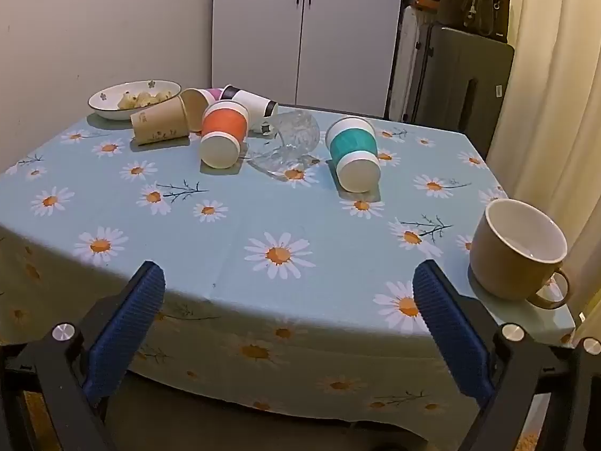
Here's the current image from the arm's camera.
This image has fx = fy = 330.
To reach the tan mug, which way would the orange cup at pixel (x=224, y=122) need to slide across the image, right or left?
right
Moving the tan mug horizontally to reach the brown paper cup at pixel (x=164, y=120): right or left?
left
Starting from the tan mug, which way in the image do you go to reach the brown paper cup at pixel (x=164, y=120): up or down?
up
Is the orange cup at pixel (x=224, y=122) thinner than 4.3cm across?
no
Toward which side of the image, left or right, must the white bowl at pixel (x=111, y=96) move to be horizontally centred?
right
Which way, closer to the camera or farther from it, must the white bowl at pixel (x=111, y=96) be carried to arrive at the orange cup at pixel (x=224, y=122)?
closer
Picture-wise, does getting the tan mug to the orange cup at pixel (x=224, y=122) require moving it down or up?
up
